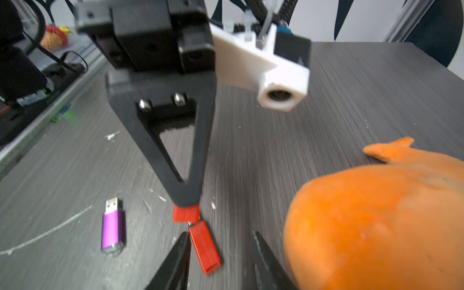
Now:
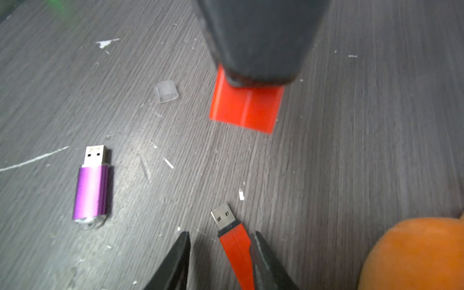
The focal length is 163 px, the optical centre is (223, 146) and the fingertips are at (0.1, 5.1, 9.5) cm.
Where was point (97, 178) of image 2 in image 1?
[115, 218]
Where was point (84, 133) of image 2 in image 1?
[102, 194]
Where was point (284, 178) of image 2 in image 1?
[239, 187]
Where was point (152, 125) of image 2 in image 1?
[148, 177]
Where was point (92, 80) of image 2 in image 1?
[104, 160]
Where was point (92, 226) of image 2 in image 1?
[114, 253]
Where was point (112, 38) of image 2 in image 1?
[115, 131]
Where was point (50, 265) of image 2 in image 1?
[86, 289]
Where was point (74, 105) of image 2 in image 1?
[93, 179]
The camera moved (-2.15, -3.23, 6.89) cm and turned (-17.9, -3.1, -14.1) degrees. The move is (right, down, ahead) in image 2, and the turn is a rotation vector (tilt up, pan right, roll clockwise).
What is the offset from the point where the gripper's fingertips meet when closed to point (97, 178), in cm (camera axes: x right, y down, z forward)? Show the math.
In image 1: (115, 218)
Lens distortion: small, but non-square pixels can throw off triangulation
Estimated depth ~ 10.8 cm
Right of the camera = (x - centre x) * depth / focal length = (97 - 223) * 10.8 / 163 = -8.3 cm
Down from the camera = (y - centre y) * depth / focal length = (178 - 146) * 10.8 / 163 = 2.1 cm
From the fingertips = (right, down, depth) - fingertips = (-8.3, 2.1, 10.8) - (0.1, 5.1, 9.5) = (-8.4, -3.0, 1.3) cm
Is that point where the fingertips would close? no
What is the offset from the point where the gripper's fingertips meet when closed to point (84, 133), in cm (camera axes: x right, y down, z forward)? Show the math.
In image 1: (102, 194)
Lens distortion: small
Corrected for the turn = (102, 194) rotated by (17.9, 3.1, 14.1) degrees = (115, 113)
Parallax in x = 115 - 84 = 31 px
Pixels from centre = 115 - 223 = -108 px
Depth = (focal length * move right - pixels from centre * move ahead) / parallax = (163 * (-2.15) - (-108) * 6.89) / 31 = (-350.45 - (-744.12)) / 31 = 393.67 / 31 = 12.7 cm
Right of the camera = (x - centre x) * depth / focal length = (84 - 223) * 12.7 / 163 = -10.8 cm
Down from the camera = (y - centre y) * depth / focal length = (133 - 146) * 12.7 / 163 = -1.0 cm
From the fingertips = (right, down, depth) - fingertips = (-10.8, -1.0, 12.7) - (0.1, 5.1, 9.5) = (-10.9, -6.1, 3.2) cm
Is that point where the fingertips would close? no
